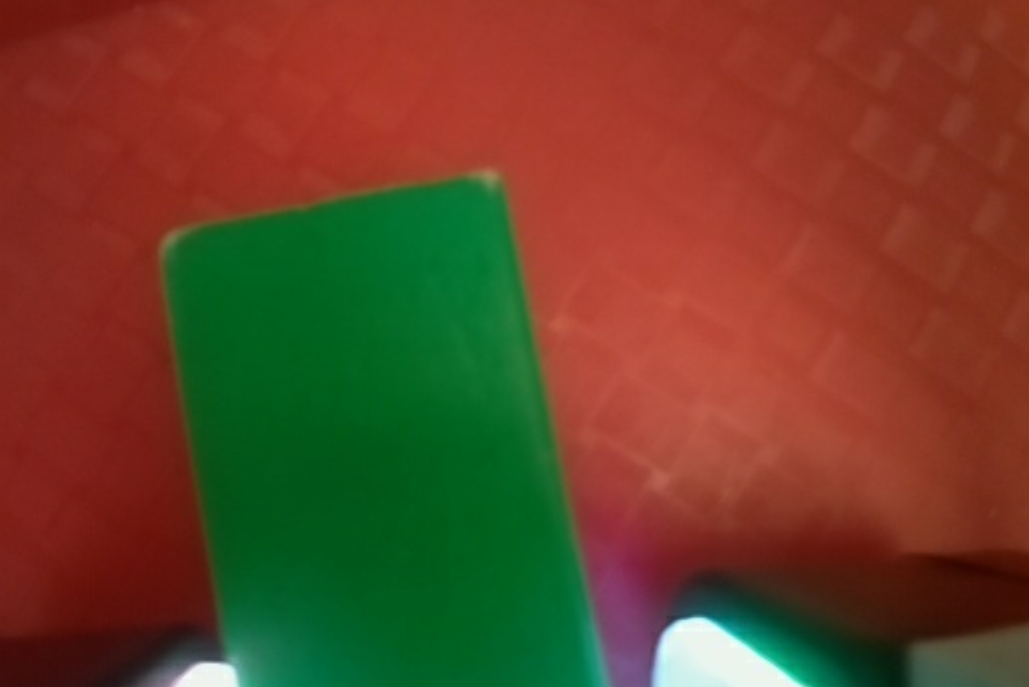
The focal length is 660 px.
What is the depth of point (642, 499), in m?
0.065
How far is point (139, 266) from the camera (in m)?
0.067
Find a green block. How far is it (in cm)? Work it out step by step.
Location: (406, 618)
Opposite edges: (219, 603), (573, 529)
Span in pixels = √((573 − 219)² + (603 − 529)²) = 362 px
Physical span ≈ 3.0 cm
Distance from the camera = focal length × physical span / span in pixels = 660 × 3.0 / 362 = 5.5 cm
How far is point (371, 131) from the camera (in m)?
0.067
